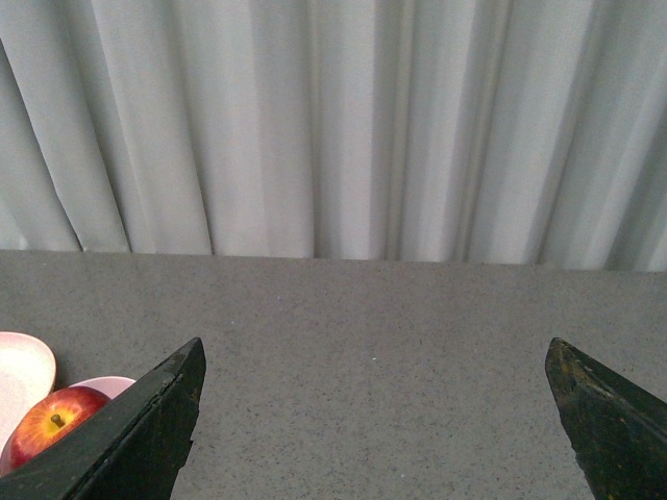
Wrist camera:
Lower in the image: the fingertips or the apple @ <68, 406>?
the apple @ <68, 406>
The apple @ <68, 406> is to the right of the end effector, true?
no
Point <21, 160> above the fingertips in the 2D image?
yes
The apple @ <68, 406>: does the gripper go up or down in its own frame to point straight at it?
down
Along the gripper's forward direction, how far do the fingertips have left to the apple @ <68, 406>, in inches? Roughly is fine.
6
